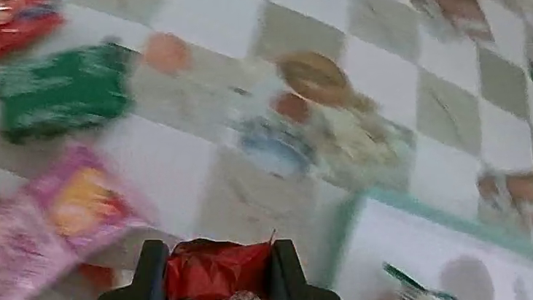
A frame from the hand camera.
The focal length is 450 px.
- how wide would u say the pink packet at <79, 195> is
- 4.9 cm
- How far away from the viewer does the pink packet at <79, 195> sit?
- 21.2 cm
